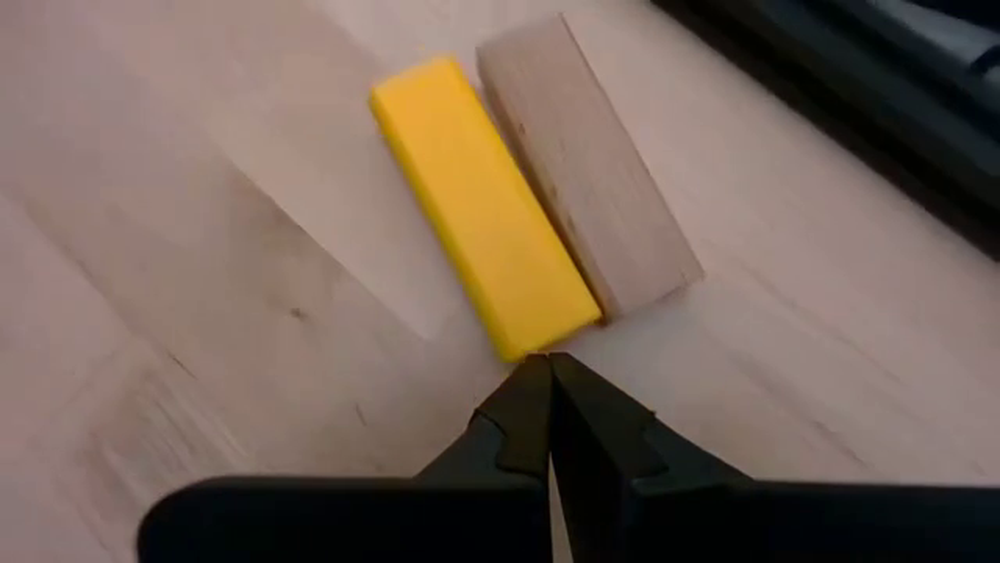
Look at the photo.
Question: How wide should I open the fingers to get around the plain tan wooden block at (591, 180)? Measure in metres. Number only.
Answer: 0.026

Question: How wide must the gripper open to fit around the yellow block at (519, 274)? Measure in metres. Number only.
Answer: 0.024

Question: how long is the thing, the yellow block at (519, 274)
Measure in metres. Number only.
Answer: 0.075

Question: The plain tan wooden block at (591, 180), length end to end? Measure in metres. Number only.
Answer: 0.076

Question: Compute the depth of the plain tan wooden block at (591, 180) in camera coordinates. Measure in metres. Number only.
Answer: 0.120

